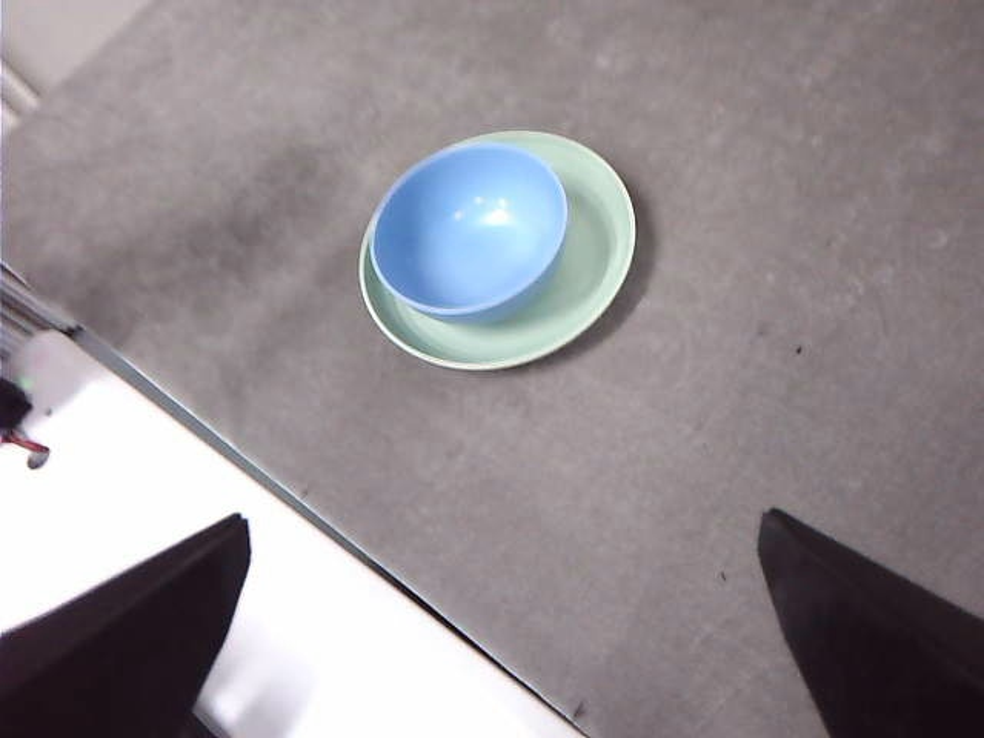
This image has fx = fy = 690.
1. How wide does the blue bowl near 472,222 measure? No need to be exact.
13 centimetres.
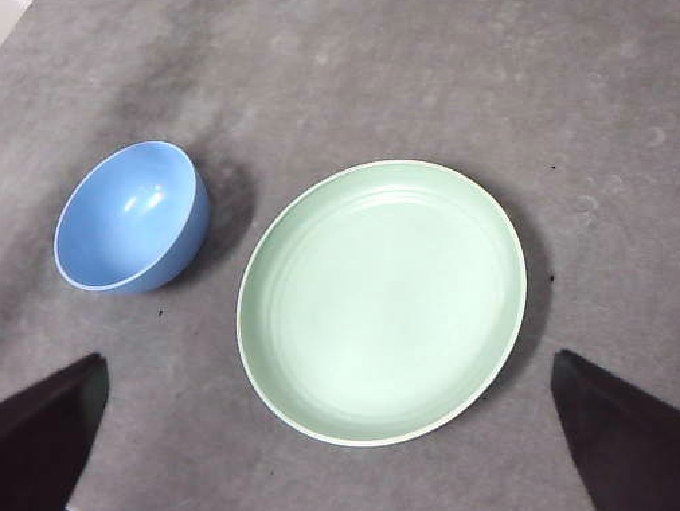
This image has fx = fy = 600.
2. How wide does the green plate near 382,295 measure? No need to be exact.
20 centimetres.
